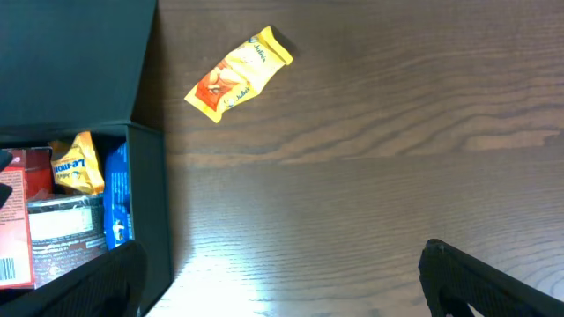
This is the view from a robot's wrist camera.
- Scanning the photo from its right edge to its left, does the centre come before or after the dark box @ 73,40? Answer in JSON.
- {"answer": "before"}
- A hand reaching in from which edge of the photo is more likely to knock the dark box @ 73,40, right or left? Answer in JSON.
- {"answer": "left"}
